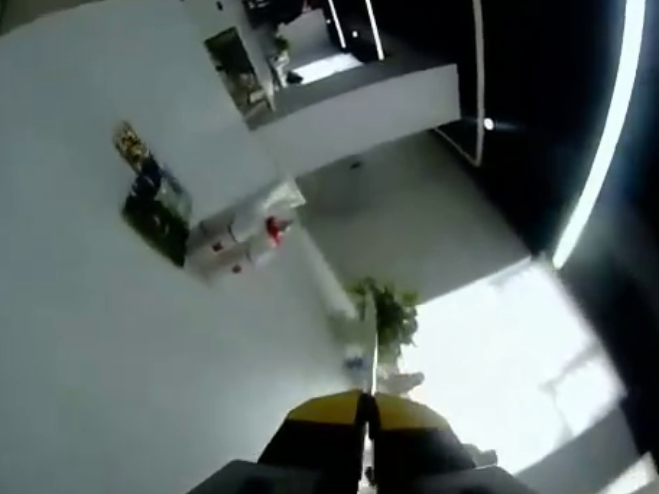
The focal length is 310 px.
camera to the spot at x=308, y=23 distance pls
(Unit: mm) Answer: About 5204 millimeters
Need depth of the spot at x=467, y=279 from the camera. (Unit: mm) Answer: About 2619 millimeters
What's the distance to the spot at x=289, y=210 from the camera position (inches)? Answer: About 17.7 inches
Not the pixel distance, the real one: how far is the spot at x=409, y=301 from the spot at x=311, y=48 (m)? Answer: About 6.238 meters
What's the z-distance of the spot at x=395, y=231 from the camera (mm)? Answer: About 3097 millimeters
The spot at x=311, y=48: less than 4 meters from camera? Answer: Nope
